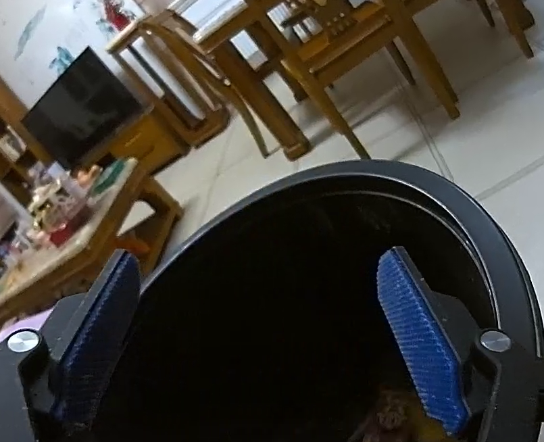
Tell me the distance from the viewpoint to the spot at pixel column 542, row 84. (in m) Approx. 1.286 meters.
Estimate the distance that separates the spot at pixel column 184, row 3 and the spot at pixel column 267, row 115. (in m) Approx. 1.987 meters.
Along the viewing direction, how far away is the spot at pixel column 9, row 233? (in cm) Approx. 410.2 centimeters.
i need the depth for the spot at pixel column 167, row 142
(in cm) Approx. 348.0 centimeters.
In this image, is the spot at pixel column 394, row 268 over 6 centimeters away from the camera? Yes.
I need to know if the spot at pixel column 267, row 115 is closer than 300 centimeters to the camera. Yes.
